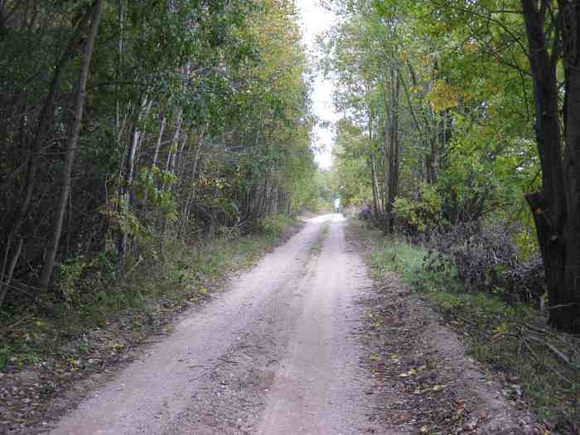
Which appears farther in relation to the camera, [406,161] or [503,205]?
[406,161]

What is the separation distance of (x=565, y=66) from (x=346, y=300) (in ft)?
19.5

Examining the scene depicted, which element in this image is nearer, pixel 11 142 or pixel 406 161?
pixel 11 142

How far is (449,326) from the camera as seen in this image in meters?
6.89

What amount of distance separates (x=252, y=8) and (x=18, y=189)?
5.10 meters

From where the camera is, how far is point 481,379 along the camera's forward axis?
4910mm

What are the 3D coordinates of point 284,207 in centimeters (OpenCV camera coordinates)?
(-48, -89, 3959)

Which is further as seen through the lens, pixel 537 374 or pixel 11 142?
pixel 11 142

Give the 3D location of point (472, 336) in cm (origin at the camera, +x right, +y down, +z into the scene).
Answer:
(266, 174, 643)

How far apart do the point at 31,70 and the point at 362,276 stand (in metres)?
9.30

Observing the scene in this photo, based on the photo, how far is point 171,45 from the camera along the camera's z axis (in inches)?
290

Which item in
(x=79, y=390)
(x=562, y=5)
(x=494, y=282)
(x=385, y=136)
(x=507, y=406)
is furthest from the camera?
(x=385, y=136)

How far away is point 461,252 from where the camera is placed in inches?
403

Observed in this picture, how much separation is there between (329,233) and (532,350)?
911 inches

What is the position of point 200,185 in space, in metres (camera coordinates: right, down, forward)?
(-2.90, -1.05, 14.38)

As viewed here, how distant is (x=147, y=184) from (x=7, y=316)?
2904 millimetres

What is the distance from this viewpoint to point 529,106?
9102 mm

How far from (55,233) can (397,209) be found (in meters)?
13.2

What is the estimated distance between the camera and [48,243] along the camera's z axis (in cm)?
754

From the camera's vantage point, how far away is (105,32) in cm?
771

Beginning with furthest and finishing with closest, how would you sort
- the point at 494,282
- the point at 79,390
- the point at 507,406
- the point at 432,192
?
1. the point at 432,192
2. the point at 494,282
3. the point at 79,390
4. the point at 507,406

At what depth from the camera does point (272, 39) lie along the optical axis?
1476cm

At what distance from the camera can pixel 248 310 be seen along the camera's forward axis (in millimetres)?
8836
